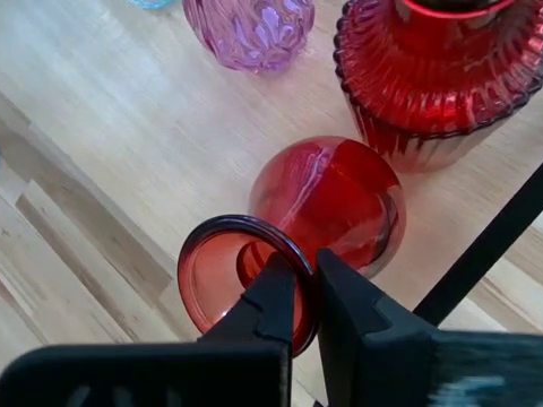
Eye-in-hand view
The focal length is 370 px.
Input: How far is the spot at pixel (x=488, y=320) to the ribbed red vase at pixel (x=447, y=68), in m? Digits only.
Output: 0.282
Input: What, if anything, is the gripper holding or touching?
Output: The gripper appears to be grasping the rim of a red glass vase.
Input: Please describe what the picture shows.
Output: The picture shows a black gripper at the flared rim of a smooth red glass vase on a light wooden surface, with a ribbed red glass vessel, a purple textured glass object and part of a blue object nearby.
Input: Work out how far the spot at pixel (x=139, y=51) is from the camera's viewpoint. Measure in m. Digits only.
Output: 0.236
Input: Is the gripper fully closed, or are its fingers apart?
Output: Its fingers are apart.
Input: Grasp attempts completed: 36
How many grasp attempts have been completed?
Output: 36 grasp attempts.
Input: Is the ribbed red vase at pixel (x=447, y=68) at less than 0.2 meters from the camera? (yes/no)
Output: yes
